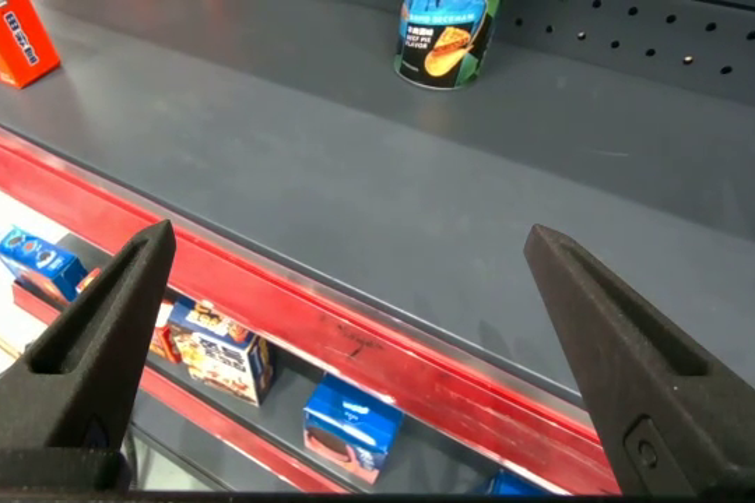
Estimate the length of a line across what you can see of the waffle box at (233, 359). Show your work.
Physical span: about 14.2 cm
Edge pixels: (170, 327), (272, 380)
Span in pixels = sqrt((272 - 170)^2 + (380 - 327)^2) = 115 px
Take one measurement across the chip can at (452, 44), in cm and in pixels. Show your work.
Physical span: about 6.7 cm
Edge pixels: (397, 44), (487, 44)
Span in pixels = 487 - 397 = 90 px
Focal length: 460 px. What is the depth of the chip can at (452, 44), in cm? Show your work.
Depth = focal length * physical span / span in pixels = 460 * 6.7 / 90 = 34.2 cm
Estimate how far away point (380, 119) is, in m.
0.342
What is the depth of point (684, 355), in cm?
8.1
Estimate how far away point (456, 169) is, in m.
0.316
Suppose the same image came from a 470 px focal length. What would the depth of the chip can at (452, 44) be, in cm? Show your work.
Depth = focal length * physical span / span in pixels = 470 * 6.7 / 90 = 35.0 cm
